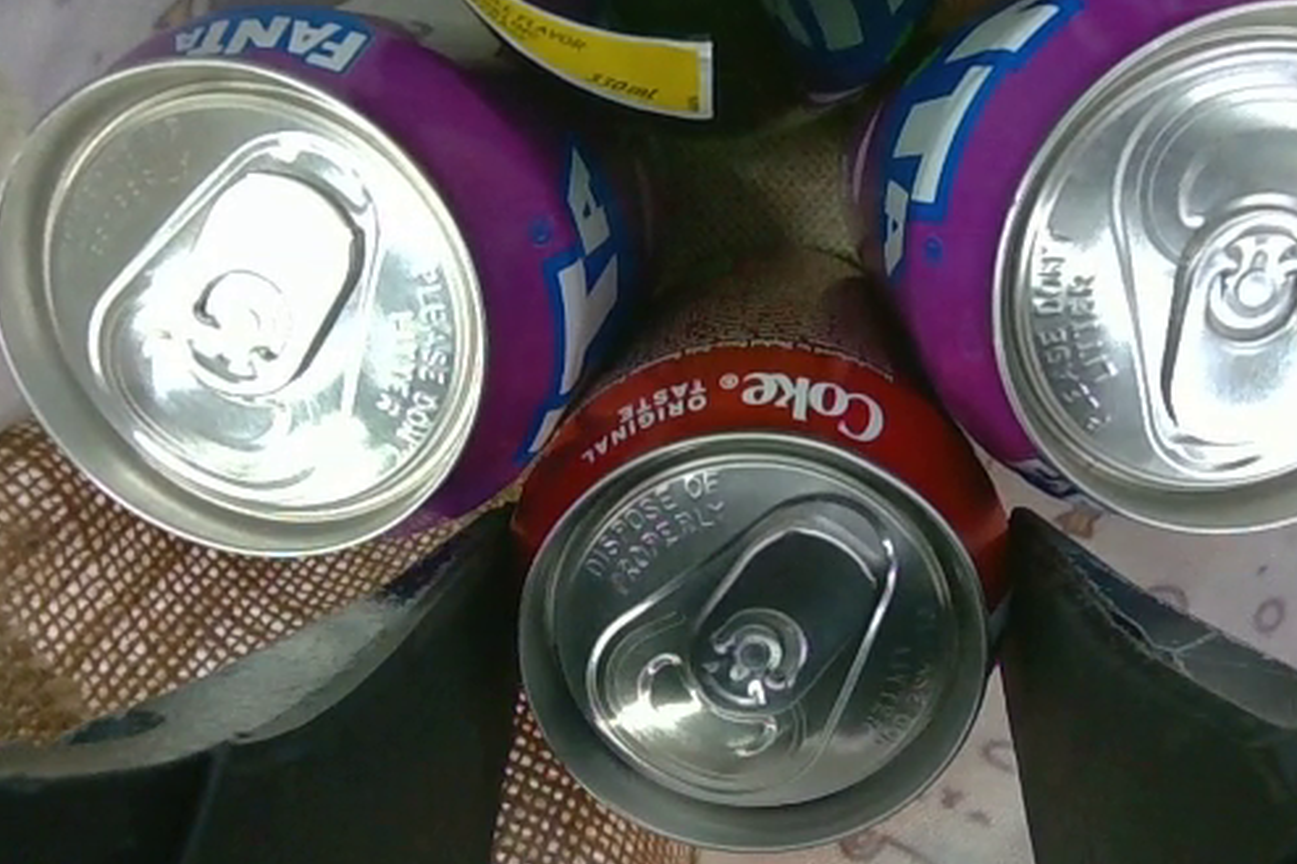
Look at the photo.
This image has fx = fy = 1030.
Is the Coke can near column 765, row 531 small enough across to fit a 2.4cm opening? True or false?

False

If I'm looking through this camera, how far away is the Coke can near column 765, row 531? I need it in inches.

It's roughly 4.4in from the lens.

